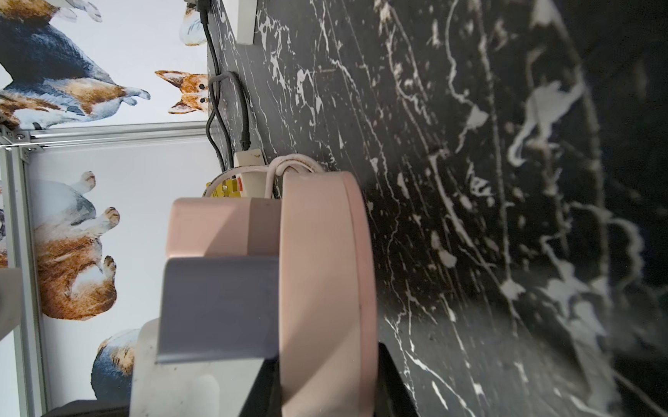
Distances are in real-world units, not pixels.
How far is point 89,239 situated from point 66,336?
0.195 meters

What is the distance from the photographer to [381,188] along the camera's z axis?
0.129m

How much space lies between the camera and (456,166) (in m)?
0.091

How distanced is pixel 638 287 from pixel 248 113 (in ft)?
1.141

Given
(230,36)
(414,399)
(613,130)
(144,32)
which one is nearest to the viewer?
(613,130)

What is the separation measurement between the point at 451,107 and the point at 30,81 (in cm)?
76.0

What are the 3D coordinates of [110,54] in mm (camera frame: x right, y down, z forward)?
(-431, -277, 495)

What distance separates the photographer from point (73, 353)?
543 millimetres

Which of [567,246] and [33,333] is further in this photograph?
[33,333]

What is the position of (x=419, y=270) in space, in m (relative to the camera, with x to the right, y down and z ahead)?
(0.038, 0.026, 0.116)

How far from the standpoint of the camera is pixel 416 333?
0.412 feet

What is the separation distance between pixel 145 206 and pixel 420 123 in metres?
0.754

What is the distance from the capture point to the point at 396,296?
134mm

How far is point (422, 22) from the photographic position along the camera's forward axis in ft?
0.307

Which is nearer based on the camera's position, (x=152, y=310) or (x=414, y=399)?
(x=414, y=399)

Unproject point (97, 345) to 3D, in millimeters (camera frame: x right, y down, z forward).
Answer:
(-518, 280, 560)

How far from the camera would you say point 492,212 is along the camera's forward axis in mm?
83

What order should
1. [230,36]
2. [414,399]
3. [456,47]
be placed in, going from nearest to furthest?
[456,47] → [414,399] → [230,36]

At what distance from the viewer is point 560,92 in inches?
2.53

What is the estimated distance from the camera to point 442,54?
8.9 centimetres

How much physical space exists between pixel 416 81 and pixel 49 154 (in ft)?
2.831

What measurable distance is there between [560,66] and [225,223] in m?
0.102

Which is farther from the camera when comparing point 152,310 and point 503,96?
point 152,310
